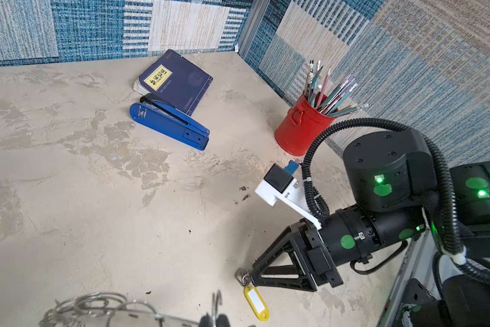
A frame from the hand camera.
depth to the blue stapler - 44.7 cm.
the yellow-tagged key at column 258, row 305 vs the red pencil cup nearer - The yellow-tagged key.
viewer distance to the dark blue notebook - 55.2 cm.
